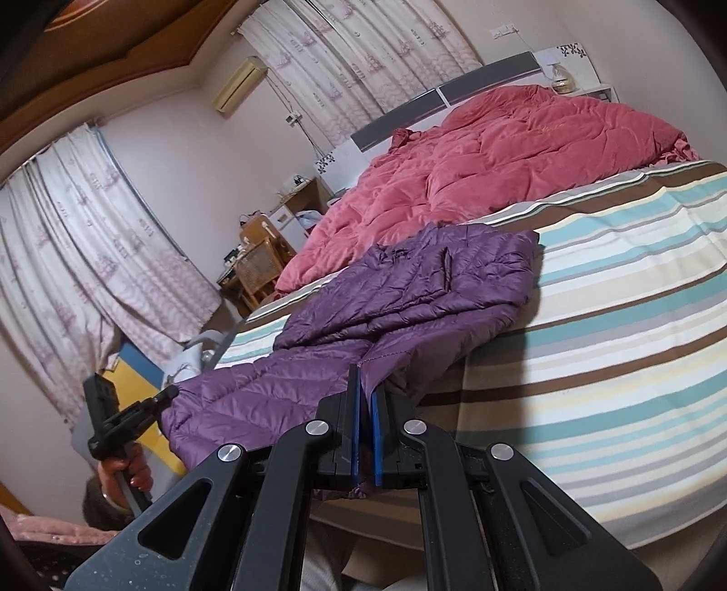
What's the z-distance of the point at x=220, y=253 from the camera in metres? 2.24m
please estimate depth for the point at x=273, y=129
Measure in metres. 2.48m
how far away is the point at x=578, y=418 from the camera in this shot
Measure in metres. 0.18m
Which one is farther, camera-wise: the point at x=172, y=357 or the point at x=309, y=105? the point at x=309, y=105
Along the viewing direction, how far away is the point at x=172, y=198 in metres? 1.89m
